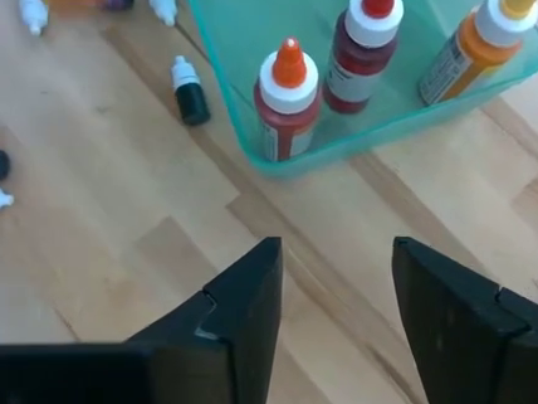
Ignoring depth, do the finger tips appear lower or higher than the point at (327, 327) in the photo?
higher
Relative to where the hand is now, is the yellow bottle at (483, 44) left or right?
right
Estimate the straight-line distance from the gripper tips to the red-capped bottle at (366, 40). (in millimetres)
134 millimetres
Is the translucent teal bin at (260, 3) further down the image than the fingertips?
no
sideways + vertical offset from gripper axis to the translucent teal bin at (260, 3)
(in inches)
1.8 inches to the left, then 3.1 inches up
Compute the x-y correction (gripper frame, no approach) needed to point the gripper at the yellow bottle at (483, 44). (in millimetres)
84 millimetres to the right, then 52 millimetres up
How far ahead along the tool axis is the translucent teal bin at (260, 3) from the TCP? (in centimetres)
23.7 centimetres
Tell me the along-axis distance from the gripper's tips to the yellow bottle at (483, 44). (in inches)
5.4 inches
